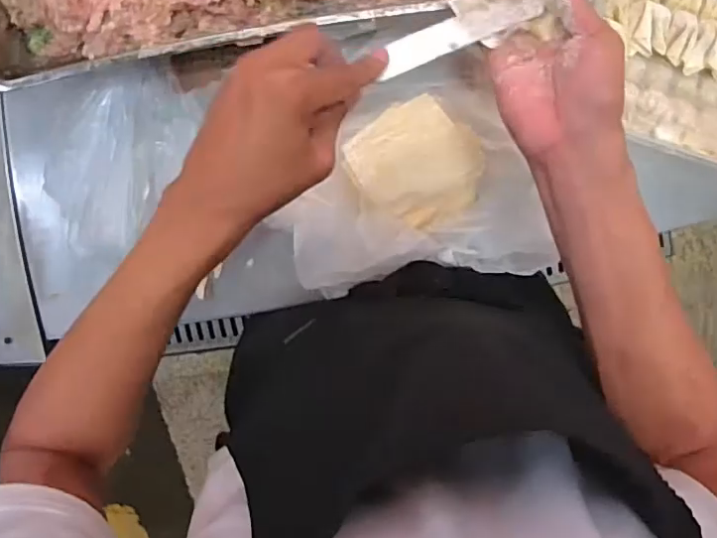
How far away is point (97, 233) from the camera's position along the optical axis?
527 mm

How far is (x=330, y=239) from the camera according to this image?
0.479m

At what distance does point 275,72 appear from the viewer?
0.977 feet

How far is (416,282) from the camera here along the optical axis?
1.538 ft

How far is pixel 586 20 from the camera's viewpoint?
0.312m

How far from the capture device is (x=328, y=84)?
31.9 centimetres

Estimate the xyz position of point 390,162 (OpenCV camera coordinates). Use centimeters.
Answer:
(2.5, -8.3, 47.3)

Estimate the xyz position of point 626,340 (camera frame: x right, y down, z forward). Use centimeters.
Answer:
(16.2, 4.8, 34.7)

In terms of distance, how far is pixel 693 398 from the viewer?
1.109ft

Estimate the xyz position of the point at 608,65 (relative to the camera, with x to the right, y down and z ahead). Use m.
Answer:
(0.139, -0.111, 0.304)

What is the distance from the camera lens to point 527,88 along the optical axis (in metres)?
0.331

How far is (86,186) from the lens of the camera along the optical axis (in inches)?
20.39
